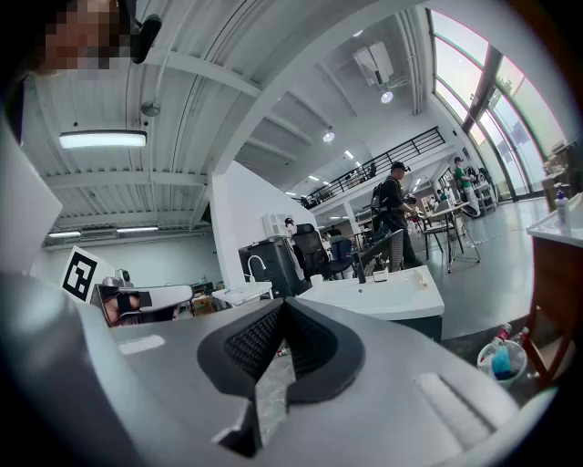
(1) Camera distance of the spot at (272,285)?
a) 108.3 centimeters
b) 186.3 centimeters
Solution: b) 186.3 centimeters
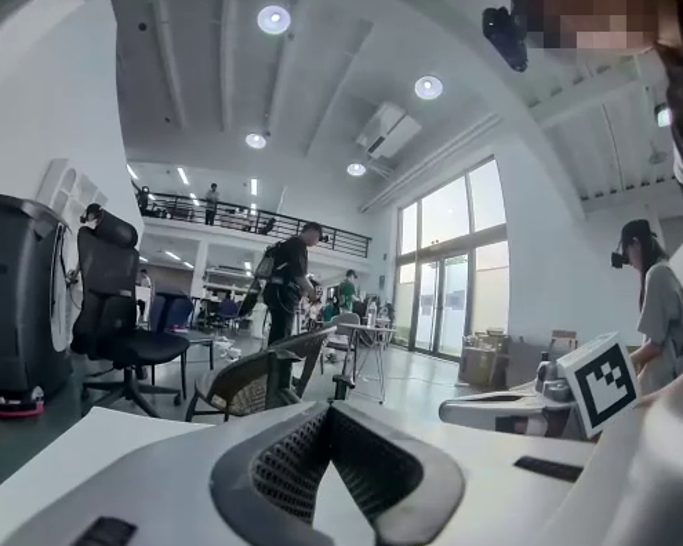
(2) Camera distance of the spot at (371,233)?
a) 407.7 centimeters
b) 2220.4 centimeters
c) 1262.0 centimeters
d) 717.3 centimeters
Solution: d) 717.3 centimeters
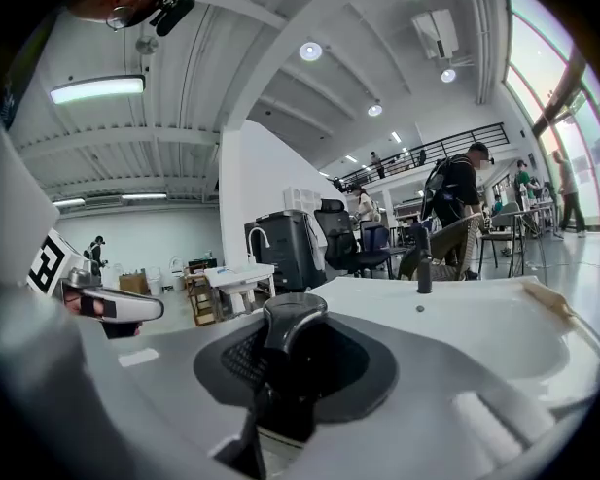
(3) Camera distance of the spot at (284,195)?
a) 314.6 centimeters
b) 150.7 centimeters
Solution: a) 314.6 centimeters
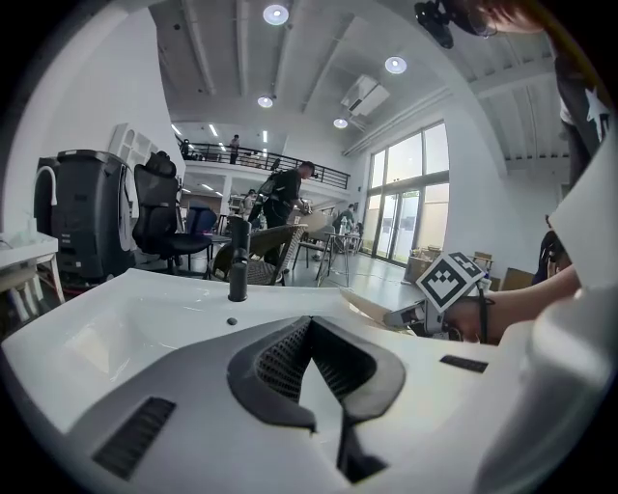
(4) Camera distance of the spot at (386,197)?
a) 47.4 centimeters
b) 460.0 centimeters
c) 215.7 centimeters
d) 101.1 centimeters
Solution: b) 460.0 centimeters
